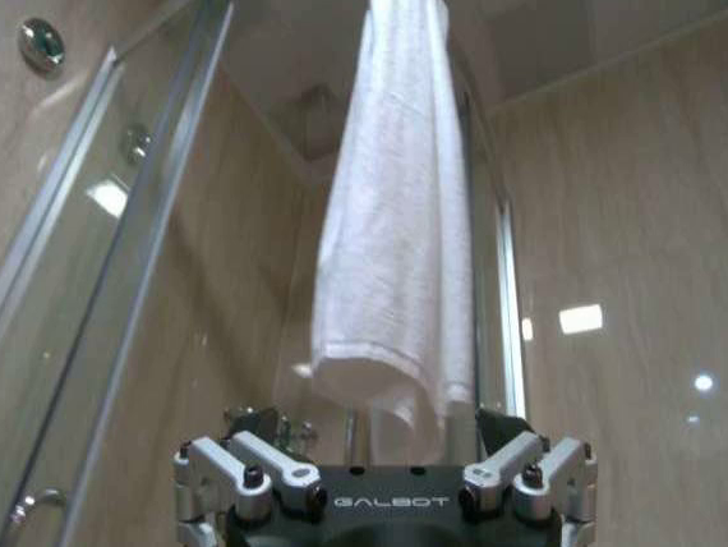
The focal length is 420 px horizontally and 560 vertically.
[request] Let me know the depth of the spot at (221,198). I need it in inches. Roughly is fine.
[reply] 56
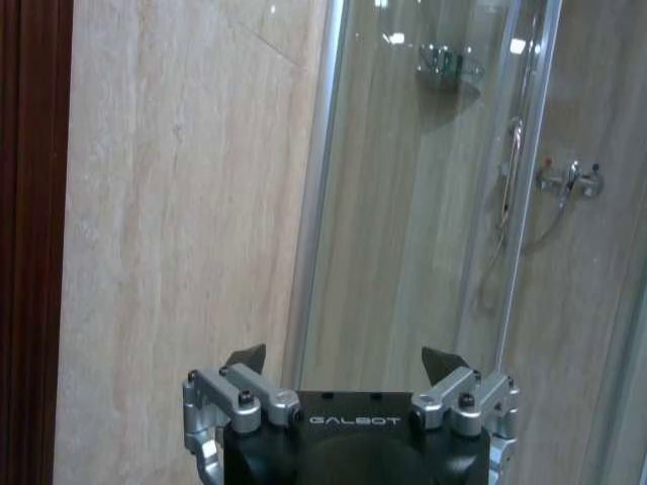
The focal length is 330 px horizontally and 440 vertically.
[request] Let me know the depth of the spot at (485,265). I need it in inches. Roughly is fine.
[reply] 25
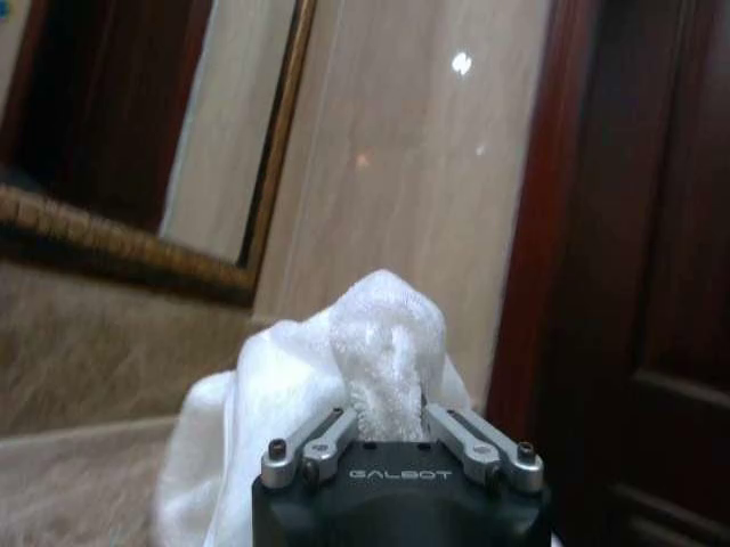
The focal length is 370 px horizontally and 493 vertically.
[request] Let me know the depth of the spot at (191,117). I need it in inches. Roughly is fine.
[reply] 32
